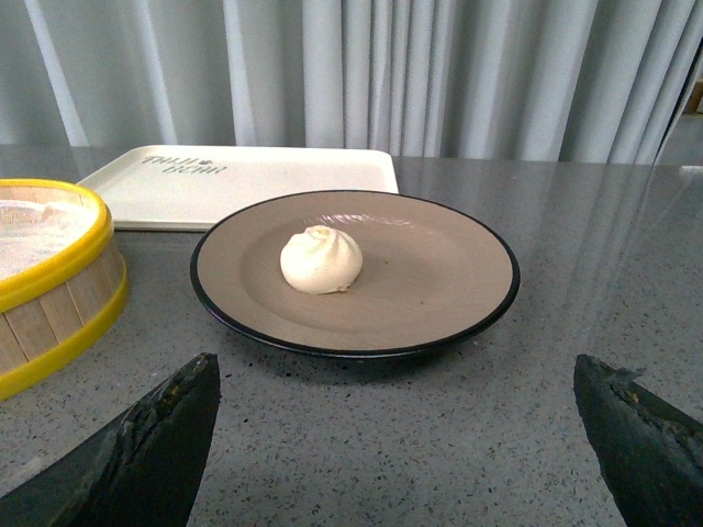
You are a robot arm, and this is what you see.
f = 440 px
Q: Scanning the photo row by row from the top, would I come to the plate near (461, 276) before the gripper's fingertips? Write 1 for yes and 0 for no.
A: 1.
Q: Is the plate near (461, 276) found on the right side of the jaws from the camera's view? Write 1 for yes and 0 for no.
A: 1
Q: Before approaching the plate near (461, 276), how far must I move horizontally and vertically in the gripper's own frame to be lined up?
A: Right: 70 mm, down: 92 mm.
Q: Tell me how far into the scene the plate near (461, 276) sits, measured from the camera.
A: About 314 mm.
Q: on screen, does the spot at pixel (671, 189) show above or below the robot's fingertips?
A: Above.
